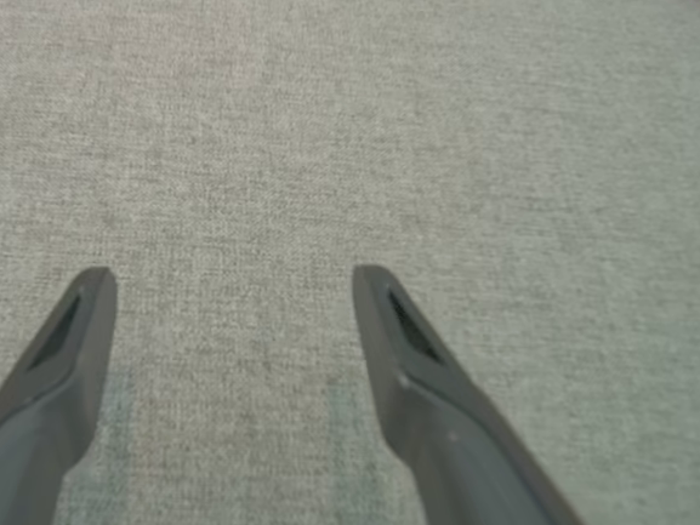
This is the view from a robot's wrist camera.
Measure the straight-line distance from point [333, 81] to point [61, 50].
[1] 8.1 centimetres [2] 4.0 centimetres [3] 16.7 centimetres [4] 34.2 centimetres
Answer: 1
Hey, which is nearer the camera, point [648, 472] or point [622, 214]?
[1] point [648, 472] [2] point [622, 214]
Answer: 1
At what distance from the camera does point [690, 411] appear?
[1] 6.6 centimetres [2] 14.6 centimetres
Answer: 2
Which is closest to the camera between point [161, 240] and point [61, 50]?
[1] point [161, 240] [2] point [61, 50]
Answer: 1
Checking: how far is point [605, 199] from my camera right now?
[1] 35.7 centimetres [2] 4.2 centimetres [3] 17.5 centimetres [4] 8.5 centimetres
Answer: 3
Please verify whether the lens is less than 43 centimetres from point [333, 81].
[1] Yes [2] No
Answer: 1
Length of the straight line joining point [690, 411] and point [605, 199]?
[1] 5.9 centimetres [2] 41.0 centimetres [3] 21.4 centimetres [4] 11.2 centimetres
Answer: 1
